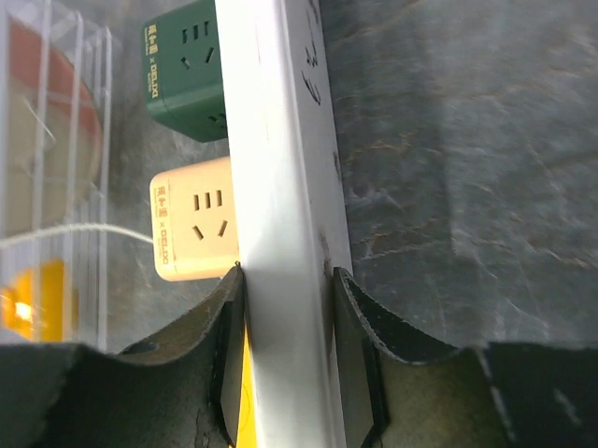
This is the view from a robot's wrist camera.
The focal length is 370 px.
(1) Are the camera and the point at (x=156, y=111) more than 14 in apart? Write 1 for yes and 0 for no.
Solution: 0
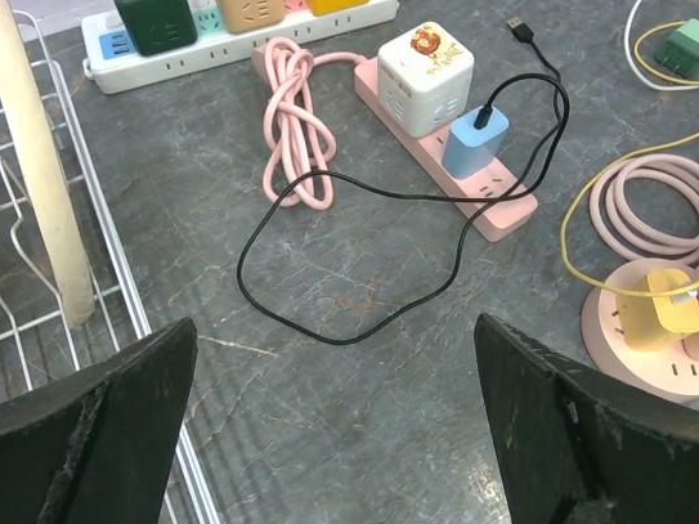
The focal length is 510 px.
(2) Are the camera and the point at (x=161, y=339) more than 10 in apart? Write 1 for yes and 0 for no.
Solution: 0
